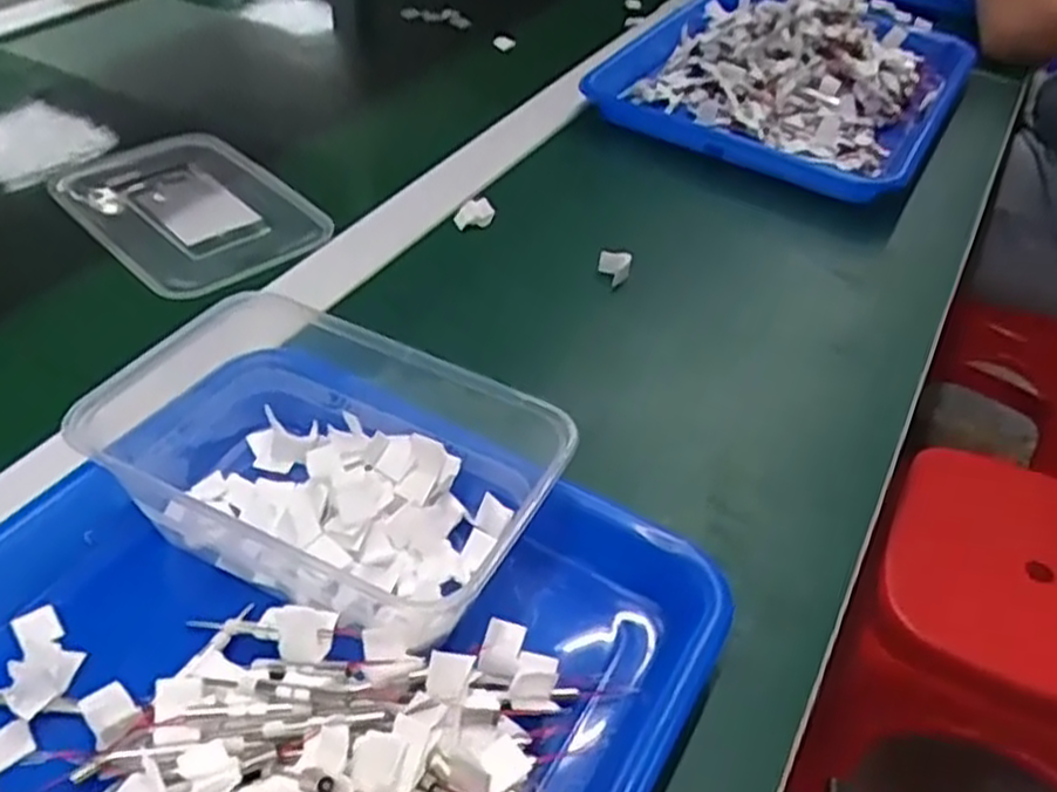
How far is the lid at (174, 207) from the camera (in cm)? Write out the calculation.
Edges: (49, 183), (333, 229)
Actual size: about 18.0 cm
Size in the image = sqrt((333 - 49)^2 + (229 - 183)^2) = 288 px
Focal length: about 880 px
Distance = focal length * actual size / size in the image = 880 * 18.0 / 288 = 55.0 cm
